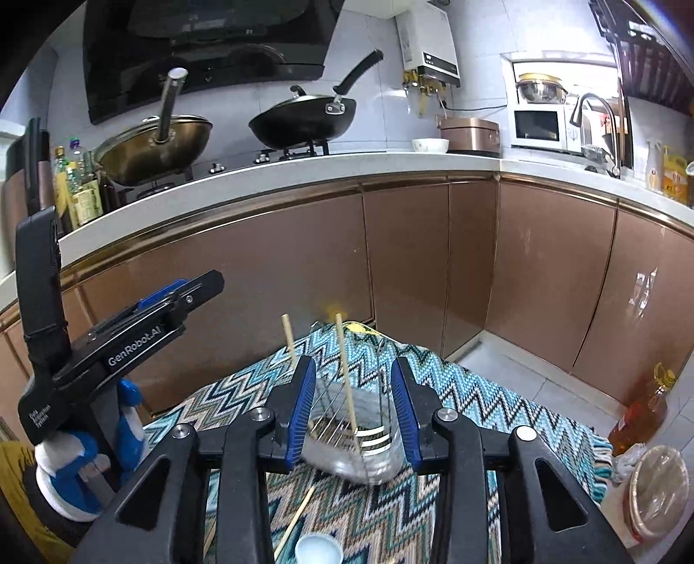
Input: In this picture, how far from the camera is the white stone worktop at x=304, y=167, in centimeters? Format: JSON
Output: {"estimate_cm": 41.7}
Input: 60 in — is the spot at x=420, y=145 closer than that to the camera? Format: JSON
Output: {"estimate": true}
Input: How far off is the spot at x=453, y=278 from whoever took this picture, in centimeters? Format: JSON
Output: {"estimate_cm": 80.2}
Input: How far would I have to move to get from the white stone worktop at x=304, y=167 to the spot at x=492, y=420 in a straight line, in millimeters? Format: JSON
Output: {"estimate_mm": 496}
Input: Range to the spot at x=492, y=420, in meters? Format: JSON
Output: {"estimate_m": 0.313}
